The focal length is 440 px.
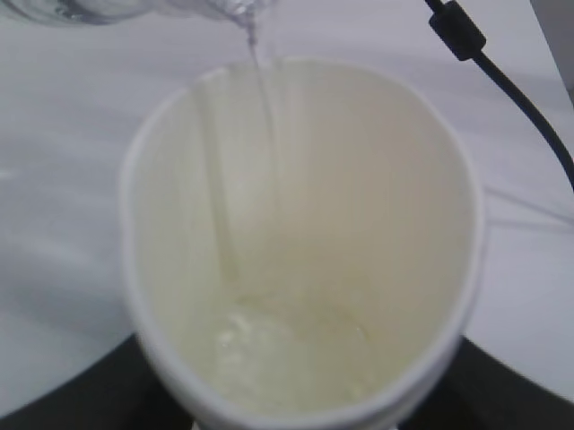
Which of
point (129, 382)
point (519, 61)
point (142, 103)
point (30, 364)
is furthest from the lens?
point (519, 61)

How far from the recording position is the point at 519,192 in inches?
10.46

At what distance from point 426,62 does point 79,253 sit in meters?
0.31

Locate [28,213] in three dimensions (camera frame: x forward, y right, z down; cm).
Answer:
(22.4, -13.0, 0.7)

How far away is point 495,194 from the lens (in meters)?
0.26

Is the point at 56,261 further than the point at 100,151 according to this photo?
No

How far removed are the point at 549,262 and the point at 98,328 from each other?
0.709 ft

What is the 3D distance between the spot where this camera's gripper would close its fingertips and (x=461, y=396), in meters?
0.06

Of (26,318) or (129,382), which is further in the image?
(26,318)

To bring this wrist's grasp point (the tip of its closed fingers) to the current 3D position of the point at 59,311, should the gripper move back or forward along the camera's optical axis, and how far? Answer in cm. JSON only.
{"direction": "forward", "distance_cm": 6.6}

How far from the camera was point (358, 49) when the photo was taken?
386 mm

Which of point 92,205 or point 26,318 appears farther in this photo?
point 92,205

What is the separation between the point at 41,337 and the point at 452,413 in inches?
6.61

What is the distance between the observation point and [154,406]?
7.1cm

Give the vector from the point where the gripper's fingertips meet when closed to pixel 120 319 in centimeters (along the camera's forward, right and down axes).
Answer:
(6.4, -7.2, 1.8)

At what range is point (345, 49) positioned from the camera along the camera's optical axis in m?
0.39

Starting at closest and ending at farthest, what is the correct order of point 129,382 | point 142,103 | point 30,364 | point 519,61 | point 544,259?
point 129,382
point 30,364
point 544,259
point 142,103
point 519,61

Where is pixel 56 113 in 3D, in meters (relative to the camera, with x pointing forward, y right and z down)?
(0.286, -0.149, -0.056)

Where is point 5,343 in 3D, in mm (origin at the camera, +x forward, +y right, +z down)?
(175, -110, 56)

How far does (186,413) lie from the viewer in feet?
0.30

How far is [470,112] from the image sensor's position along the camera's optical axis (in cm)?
32.5

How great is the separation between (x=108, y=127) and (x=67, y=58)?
10.0 centimetres

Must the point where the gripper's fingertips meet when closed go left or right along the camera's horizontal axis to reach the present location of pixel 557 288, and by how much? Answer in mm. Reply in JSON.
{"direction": "right", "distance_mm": 128}

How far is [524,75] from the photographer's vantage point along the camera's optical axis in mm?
362

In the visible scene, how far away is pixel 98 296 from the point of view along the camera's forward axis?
0.19 meters

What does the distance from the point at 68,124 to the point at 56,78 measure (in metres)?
0.06
